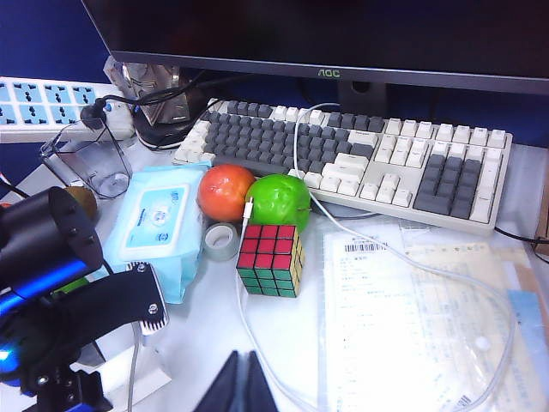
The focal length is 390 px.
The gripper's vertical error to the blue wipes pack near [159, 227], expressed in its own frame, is 0.197 m down.
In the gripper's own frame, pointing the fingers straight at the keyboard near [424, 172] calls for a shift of 0.173 m right and 0.127 m down.
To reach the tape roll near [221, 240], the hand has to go left.
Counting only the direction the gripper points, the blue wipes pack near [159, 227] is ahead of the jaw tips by 0.335 m.
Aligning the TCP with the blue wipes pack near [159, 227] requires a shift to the left.
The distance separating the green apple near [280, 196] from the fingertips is 0.348 m.
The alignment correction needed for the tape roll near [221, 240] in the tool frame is 0.072 m left and 0.218 m down.
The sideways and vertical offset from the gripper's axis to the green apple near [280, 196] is 0.004 m right and 0.141 m down.
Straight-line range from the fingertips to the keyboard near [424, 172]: 0.416 m.
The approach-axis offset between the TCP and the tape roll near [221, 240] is 0.337 m.
